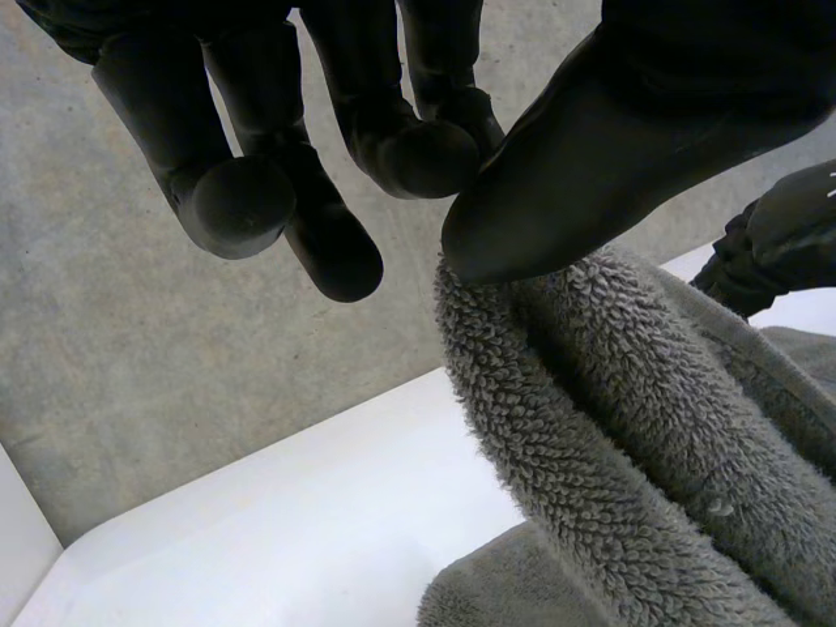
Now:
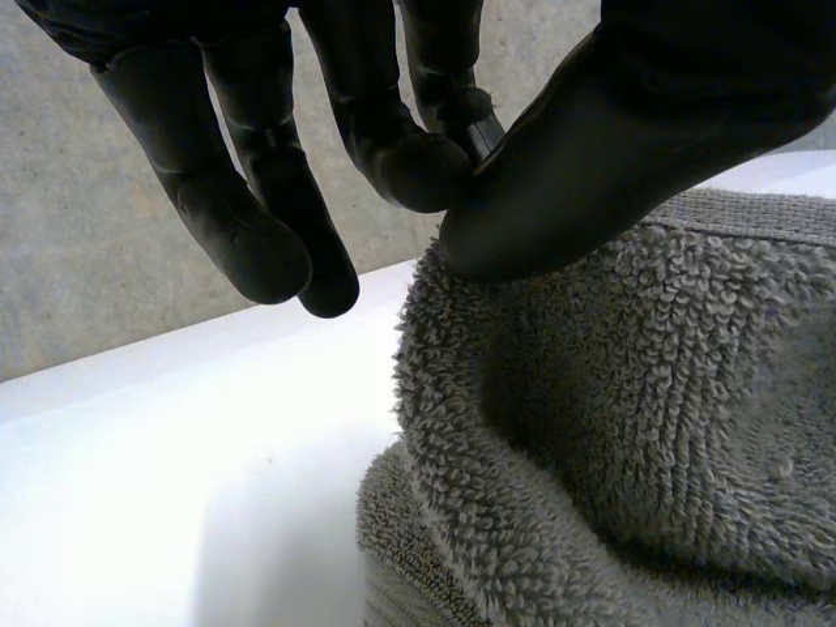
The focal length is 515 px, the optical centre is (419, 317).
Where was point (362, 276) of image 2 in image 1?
[398, 388]
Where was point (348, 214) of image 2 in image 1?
[380, 336]
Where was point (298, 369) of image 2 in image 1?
[355, 494]
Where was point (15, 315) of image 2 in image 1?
[110, 463]
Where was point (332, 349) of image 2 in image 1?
[381, 471]
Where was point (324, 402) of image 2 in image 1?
[381, 528]
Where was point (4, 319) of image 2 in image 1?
[102, 467]
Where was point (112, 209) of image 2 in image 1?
[184, 363]
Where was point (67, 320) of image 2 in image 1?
[152, 462]
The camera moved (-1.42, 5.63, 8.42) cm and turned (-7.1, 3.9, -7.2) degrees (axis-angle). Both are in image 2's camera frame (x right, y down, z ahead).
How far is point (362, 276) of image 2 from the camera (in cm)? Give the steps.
Match in image 1: (398, 388)
Lens distortion: small
Corrected for the turn = (398, 388) rotated by (7.1, -3.9, 7.2) degrees = (358, 319)
Shift in y = 319 − 276 = 43 px
Pixels from centre = 319 − 317 = 2 px
Depth = (focal length × move down − pixels from centre × move ahead) / shift = (515 × 5.63 − 2 × 8.42) / 43 = (2899.45 − 16.84) / 43 = 2882.61 / 43 = 67.0 cm
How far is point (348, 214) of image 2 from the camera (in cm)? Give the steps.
Match in image 1: (380, 336)
Lens distortion: small
Corrected for the turn = (380, 336) rotated by (7.1, -3.9, 7.2) degrees = (346, 265)
Shift in y = 265 − 214 = 51 px
Pixels from centre = 265 − 317 = -52 px
Depth = (focal length × move down − pixels from centre × move ahead) / shift = (515 × 5.63 − (-52) × 8.42) / 51 = (2899.45 − (-437.84)) / 51 = 3337.29 / 51 = 65.4 cm
